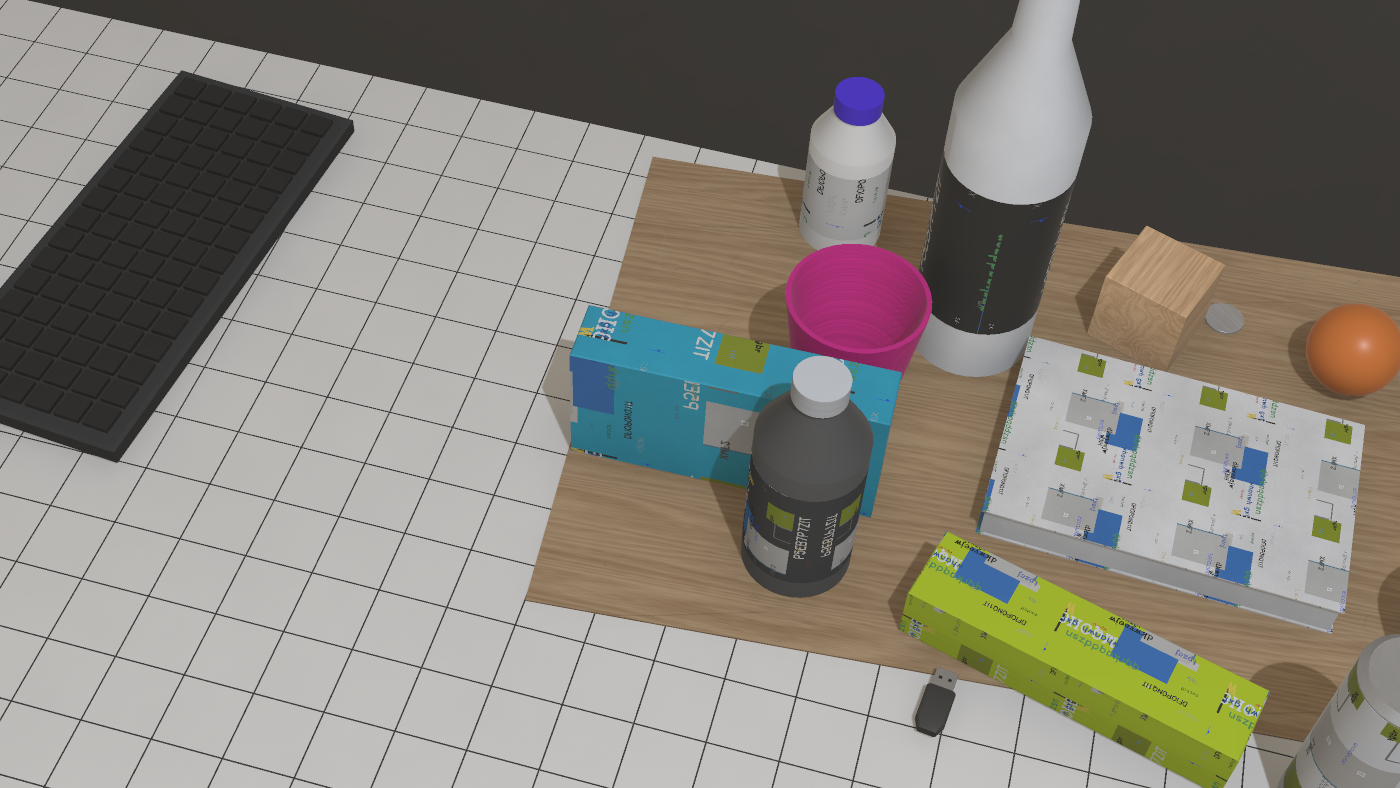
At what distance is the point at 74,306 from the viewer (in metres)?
1.091

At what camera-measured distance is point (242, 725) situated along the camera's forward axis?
3.075ft

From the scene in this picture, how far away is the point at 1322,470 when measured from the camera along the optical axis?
1.045 meters

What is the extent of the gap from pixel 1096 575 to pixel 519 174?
0.464 metres

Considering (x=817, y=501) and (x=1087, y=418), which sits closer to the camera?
(x=817, y=501)

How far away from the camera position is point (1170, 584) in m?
1.015

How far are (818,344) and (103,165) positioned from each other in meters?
0.498

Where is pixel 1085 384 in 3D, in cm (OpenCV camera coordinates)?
(23.1, -0.6, 107.8)

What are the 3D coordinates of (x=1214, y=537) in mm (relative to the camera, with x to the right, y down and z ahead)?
(290, 81, 1012)

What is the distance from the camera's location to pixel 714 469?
1.037 m

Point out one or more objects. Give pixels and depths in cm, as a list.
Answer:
- bottle [848,168]: 110.4 cm
- box [1083,661]: 93.8 cm

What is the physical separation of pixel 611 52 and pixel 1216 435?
757mm

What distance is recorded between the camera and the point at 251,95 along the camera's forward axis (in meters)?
1.217

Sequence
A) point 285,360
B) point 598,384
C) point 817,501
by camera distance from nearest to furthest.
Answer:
point 817,501 → point 598,384 → point 285,360

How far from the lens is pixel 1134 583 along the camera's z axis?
101.7cm

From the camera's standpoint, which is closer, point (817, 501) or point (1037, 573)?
point (817, 501)

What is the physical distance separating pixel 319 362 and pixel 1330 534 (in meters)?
0.601

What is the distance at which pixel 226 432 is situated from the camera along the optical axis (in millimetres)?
1056
